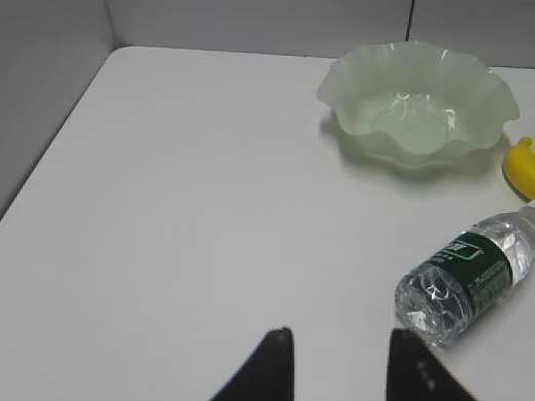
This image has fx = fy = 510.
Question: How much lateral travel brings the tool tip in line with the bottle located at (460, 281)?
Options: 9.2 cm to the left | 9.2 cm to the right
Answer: 9.2 cm to the right

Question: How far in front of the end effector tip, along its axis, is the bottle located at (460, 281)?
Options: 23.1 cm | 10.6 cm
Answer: 23.1 cm

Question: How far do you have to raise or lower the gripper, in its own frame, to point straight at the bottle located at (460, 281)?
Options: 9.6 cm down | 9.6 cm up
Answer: 9.6 cm down

